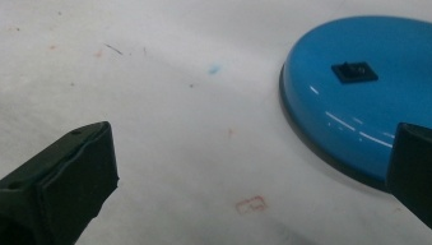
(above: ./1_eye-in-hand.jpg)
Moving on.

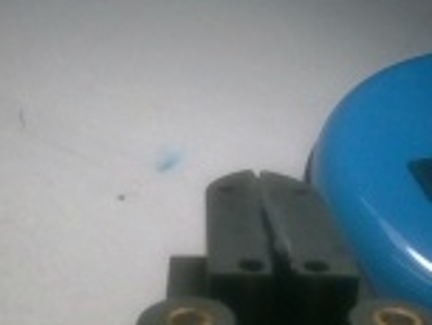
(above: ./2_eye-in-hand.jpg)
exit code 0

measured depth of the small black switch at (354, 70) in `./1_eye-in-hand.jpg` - 152 millimeters
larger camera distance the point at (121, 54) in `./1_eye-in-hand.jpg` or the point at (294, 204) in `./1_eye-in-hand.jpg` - the point at (121, 54) in `./1_eye-in-hand.jpg`
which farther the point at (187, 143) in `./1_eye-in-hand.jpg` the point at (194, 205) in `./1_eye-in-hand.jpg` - the point at (187, 143) in `./1_eye-in-hand.jpg`
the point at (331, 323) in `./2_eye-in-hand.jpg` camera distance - 75 millimeters
